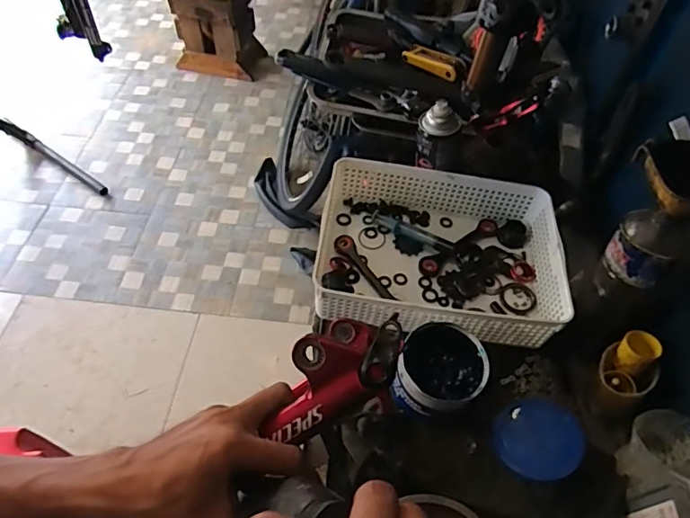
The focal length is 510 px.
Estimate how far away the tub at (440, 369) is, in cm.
61.9
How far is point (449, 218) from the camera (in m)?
0.683
